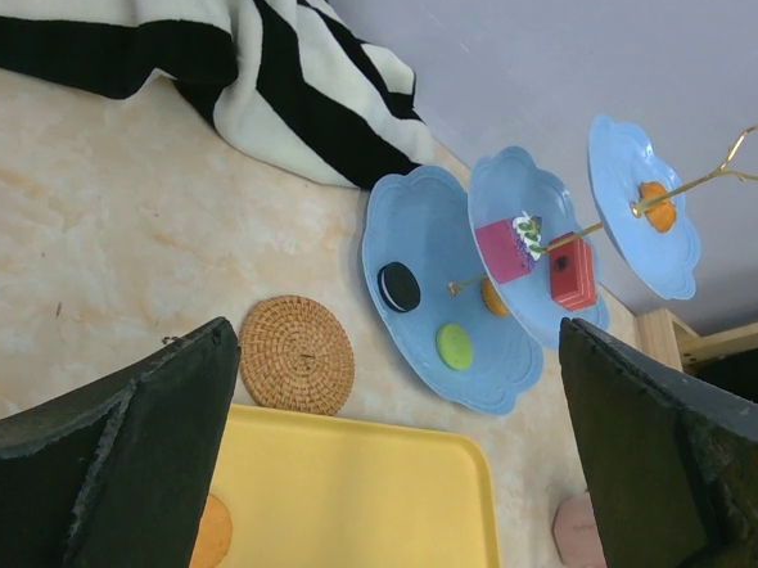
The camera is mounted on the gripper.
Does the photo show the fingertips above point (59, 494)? Yes.
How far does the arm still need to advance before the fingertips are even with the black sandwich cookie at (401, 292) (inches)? 8.6 inches.
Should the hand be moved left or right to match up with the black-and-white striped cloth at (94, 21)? Left.
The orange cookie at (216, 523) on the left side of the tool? Yes.
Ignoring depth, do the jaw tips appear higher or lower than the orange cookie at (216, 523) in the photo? Higher.
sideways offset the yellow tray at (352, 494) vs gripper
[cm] 3.1 centimeters left.
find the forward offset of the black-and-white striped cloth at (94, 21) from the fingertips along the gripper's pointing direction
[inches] 9.6 inches.
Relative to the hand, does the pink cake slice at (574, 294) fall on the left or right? Right.
